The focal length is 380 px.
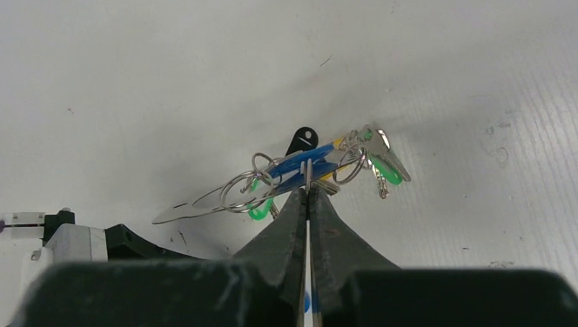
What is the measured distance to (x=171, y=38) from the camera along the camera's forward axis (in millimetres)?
364

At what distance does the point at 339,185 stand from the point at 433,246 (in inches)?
3.24

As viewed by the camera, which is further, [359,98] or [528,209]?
[359,98]

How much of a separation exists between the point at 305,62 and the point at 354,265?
0.809 feet

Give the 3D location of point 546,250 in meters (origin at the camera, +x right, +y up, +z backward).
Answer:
(0.166, -0.056, -0.233)

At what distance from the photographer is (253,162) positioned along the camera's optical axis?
319 mm

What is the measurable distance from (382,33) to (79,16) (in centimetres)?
34.8

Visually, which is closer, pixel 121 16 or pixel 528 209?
pixel 528 209

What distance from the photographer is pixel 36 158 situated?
0.499 meters

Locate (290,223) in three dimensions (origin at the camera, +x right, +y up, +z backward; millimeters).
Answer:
(0, -16, -103)

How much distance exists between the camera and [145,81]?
15.28 inches

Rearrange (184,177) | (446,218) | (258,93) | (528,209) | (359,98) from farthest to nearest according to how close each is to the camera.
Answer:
1. (184,177)
2. (258,93)
3. (359,98)
4. (446,218)
5. (528,209)

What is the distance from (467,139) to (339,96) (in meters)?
0.098

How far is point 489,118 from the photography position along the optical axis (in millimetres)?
239

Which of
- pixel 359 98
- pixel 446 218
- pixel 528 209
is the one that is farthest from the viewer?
pixel 359 98

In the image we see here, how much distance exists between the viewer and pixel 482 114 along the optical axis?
0.790 feet

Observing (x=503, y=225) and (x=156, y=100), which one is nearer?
(x=503, y=225)

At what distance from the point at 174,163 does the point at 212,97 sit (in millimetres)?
82

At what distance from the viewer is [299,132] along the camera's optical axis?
307 millimetres

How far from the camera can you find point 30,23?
471 millimetres

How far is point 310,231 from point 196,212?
0.961ft

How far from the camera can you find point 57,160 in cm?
47.8

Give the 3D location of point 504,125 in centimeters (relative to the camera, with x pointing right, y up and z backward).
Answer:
(14.1, 2.5, -23.5)
